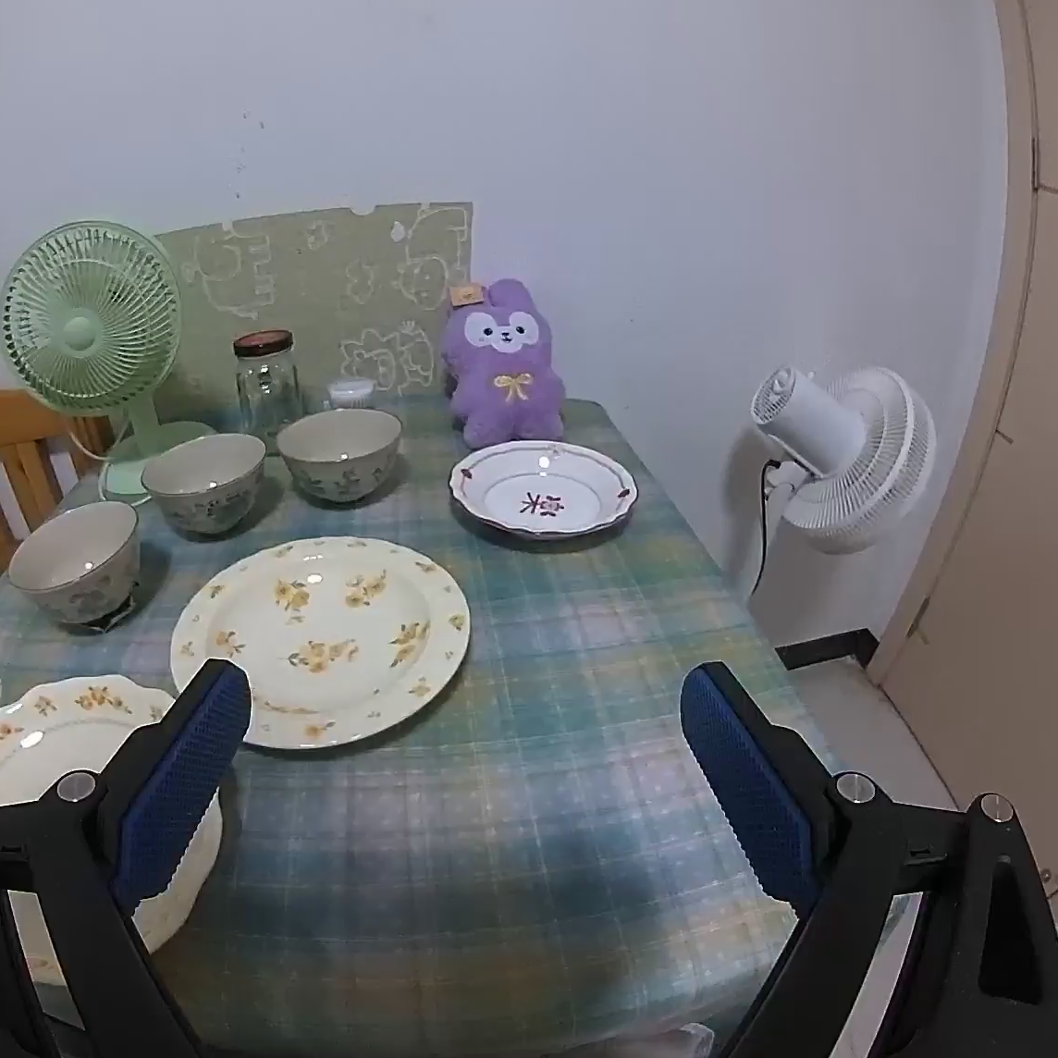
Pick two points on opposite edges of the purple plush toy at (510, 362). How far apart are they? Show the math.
Real span ≈ 12.2 cm
Opposite edges: (450, 373), (550, 355)
Span in pixels = √((550 - 450)² + (373 - 355)²) = 102 px
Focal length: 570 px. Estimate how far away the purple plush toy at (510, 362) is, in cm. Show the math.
Distance from the camera = focal length · real span / span in pixels = 570 · 12.2 / 102 = 68.2 cm
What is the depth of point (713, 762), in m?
0.094
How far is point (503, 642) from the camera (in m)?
0.398
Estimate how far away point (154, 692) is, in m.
0.307
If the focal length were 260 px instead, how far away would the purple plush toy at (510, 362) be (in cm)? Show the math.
Distance from the camera = focal length · real span / span in pixels = 260 · 12.2 / 102 = 31.1 cm
